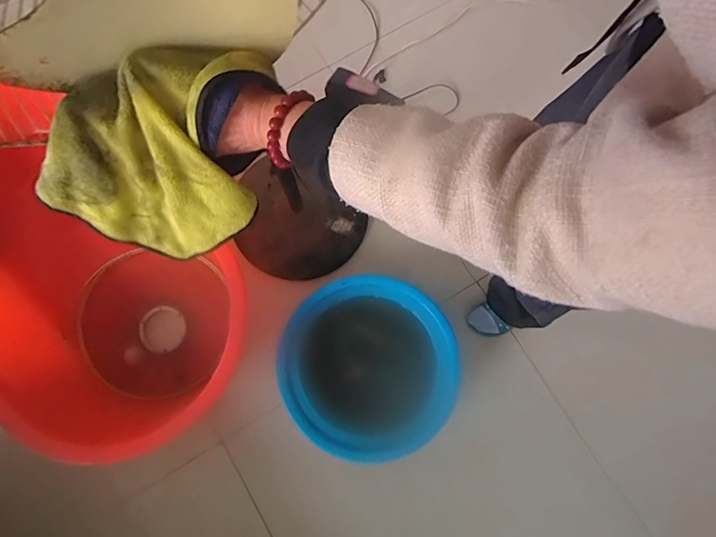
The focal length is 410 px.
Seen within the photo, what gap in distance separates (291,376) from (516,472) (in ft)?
2.241

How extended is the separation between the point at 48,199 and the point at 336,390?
93.0cm

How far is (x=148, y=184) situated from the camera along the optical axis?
37.4 centimetres

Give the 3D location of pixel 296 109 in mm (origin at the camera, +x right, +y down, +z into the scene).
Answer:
(-49, -126, 326)

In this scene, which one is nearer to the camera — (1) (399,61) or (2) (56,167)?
(2) (56,167)

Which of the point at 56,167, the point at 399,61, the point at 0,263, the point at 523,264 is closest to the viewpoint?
the point at 523,264

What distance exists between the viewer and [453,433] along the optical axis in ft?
4.611

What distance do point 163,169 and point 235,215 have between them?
85 millimetres

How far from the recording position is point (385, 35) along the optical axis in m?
1.342

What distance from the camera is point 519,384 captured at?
4.497ft

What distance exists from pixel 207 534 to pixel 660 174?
186.6cm

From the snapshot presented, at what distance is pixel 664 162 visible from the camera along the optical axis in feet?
0.535

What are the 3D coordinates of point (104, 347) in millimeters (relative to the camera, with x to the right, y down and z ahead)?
(-672, 209, 1092)

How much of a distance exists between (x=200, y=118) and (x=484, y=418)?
4.325ft

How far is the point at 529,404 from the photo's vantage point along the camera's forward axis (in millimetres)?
1291

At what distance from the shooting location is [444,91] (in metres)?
1.298

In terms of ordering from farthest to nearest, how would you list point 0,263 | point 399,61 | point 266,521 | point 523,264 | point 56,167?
point 266,521, point 399,61, point 0,263, point 56,167, point 523,264

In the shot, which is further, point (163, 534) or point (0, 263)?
point (163, 534)

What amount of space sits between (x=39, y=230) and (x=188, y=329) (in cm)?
45.1

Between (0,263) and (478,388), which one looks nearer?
(0,263)

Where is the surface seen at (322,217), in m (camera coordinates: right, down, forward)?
(-0.099, -0.142, 1.148)

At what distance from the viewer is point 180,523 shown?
156.7 centimetres

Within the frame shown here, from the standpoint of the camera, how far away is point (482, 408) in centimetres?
138.3
